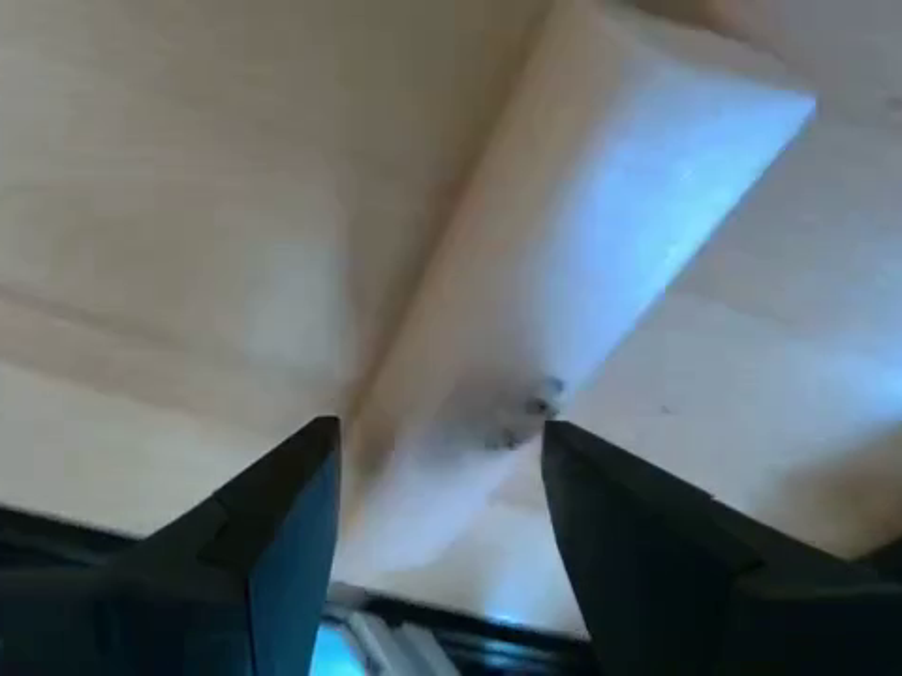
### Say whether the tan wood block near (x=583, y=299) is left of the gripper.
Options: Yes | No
No

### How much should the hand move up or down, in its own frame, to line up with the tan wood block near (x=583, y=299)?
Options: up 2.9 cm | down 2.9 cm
up 2.9 cm

